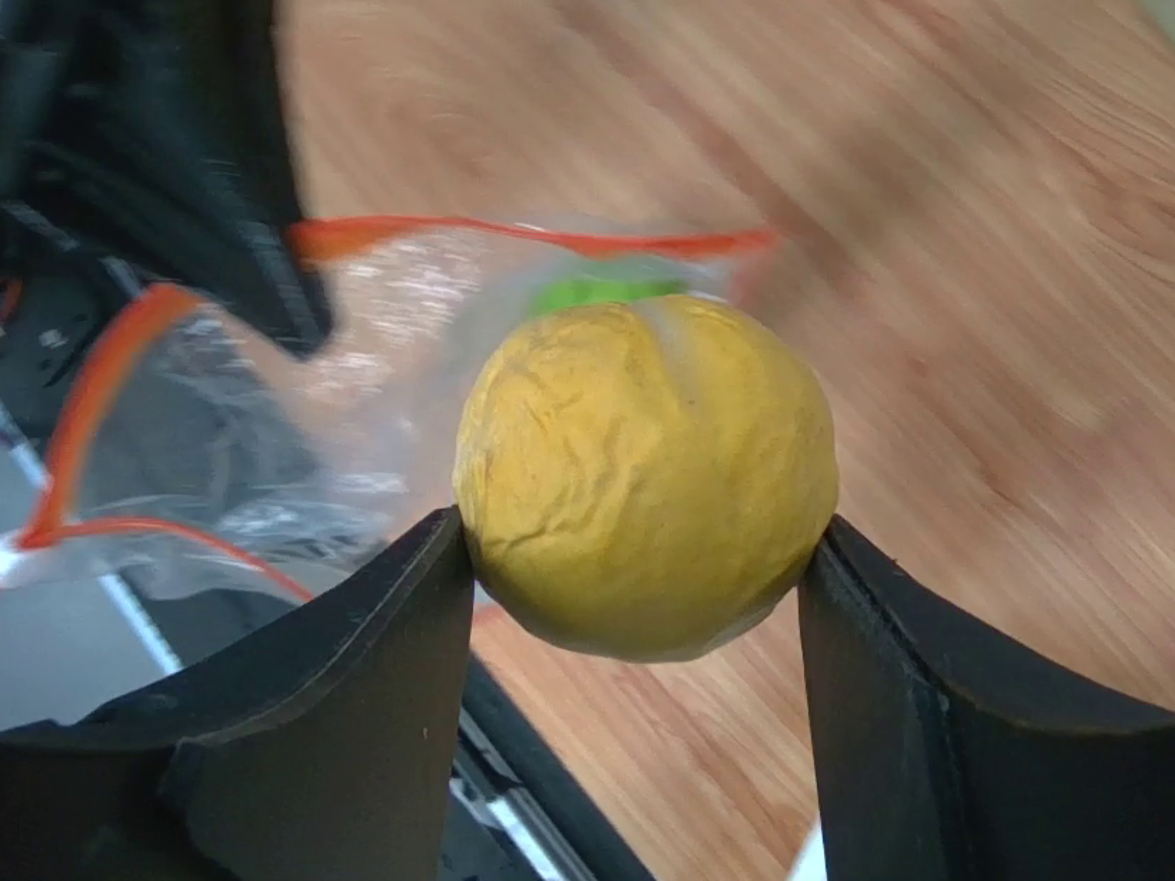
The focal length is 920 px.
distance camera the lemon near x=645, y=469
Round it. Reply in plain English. It's about 0.12 metres away.
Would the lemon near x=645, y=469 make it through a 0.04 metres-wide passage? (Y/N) N
